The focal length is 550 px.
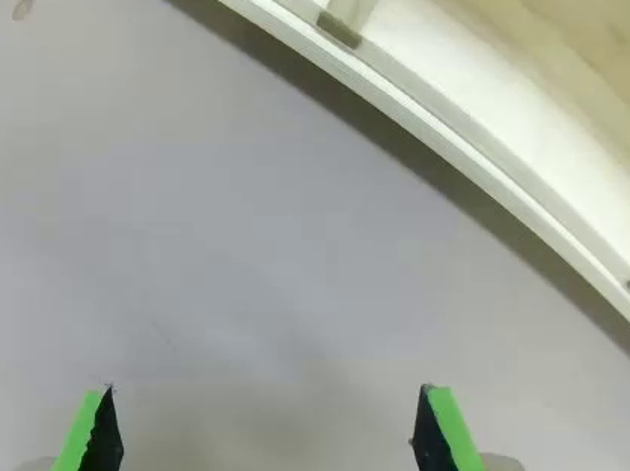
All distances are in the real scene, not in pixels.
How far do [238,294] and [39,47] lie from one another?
16.7cm

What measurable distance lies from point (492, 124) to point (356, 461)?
0.553 ft

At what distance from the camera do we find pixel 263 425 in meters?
0.24

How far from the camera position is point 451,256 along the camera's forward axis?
0.928ft

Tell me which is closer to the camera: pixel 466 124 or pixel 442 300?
pixel 466 124

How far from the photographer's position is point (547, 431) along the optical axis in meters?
0.28

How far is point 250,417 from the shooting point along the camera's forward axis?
0.800ft

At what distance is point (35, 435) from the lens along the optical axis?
218 mm

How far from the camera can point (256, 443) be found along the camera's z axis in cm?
24.2

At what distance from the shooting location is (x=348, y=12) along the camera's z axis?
8.28 inches

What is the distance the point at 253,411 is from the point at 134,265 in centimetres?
8.8

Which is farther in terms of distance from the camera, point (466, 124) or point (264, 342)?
point (264, 342)

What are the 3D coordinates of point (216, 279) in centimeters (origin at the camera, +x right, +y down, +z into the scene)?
(-4.6, 2.0, 25.2)

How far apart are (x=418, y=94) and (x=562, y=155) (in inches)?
2.85

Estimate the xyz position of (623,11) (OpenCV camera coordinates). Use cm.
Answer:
(17.8, -12.6, 25.9)

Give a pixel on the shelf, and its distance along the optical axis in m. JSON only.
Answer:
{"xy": [495, 45], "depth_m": 0.232}

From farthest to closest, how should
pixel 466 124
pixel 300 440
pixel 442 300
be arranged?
pixel 442 300 > pixel 300 440 > pixel 466 124

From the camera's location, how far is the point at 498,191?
9.76 inches
